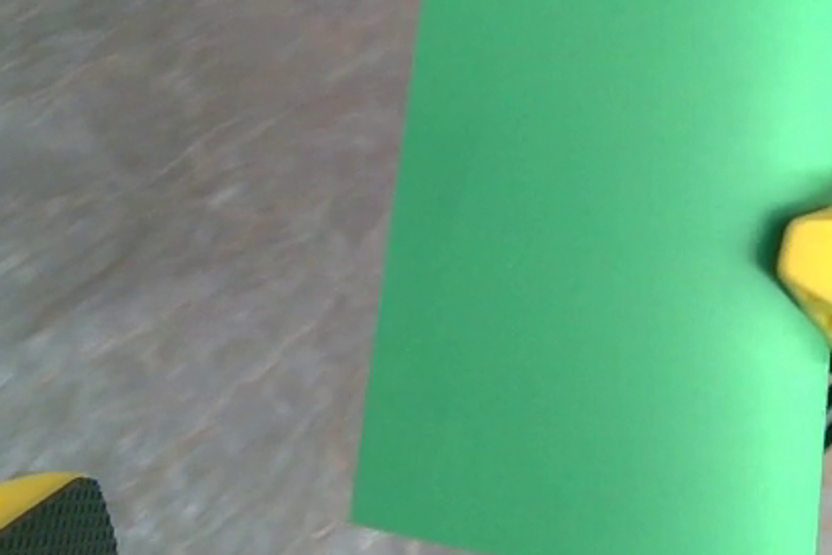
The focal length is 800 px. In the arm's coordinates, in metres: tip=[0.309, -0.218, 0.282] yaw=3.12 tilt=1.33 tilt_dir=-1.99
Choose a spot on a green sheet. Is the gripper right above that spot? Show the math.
Green sheet: at (598, 378)
Spot straight below the gripper: left of the image
Error right in the image ≈ 0.091 m
Error up in the image ≈ 0.061 m
Image right, in the arm's axes = (cos(yaw), sin(yaw)) = (cos(3.12), sin(3.12)) = (-1.000, 0.022)
Image up, in the arm's axes = (-sin(yaw), cos(yaw)) = (-0.022, -1.000)
Move = error right × image right + error up × image up = 0.091 × (-1.000, 0.022) + 0.061 × (-0.022, -1.000) = (-0.092, -0.059) m
New position = tip + move = (0.309, -0.218) + (-0.092, -0.059) = (0.217, -0.277) m
Length of the move = √((-0.092)² + (-0.059)²) = 0.109 m
Lined up (within 0.02 m)? 0.109 ≥ 0.02, so no
